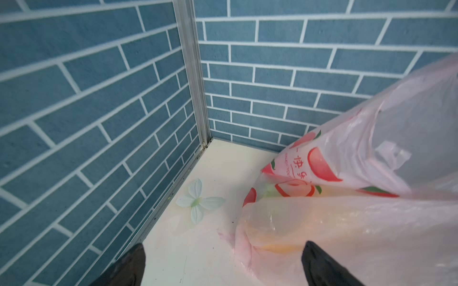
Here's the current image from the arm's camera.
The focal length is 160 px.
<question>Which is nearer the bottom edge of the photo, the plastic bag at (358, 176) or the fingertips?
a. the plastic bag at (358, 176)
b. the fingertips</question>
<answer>b.</answer>
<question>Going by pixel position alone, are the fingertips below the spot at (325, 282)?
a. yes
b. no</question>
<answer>b.</answer>
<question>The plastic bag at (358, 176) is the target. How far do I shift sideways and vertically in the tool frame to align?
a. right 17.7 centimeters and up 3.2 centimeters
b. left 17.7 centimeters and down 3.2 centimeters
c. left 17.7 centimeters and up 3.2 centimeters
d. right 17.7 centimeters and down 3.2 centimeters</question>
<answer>d.</answer>
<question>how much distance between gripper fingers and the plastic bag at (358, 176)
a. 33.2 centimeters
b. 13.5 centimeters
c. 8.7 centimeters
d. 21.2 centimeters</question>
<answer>d.</answer>
